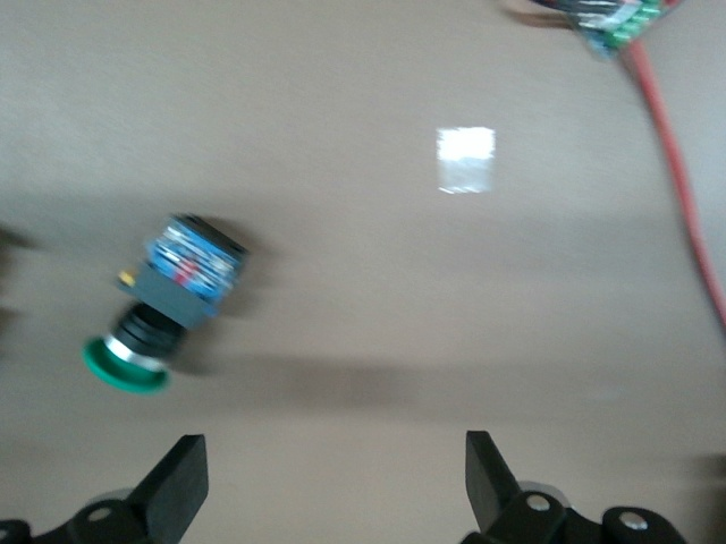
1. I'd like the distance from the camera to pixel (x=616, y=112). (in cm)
21.5
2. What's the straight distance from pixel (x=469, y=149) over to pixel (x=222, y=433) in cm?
19.5
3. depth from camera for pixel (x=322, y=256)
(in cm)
21.9
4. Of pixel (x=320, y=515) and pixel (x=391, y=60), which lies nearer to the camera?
pixel (x=391, y=60)
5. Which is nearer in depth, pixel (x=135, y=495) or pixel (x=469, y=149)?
pixel (x=135, y=495)
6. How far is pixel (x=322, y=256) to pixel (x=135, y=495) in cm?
13.1
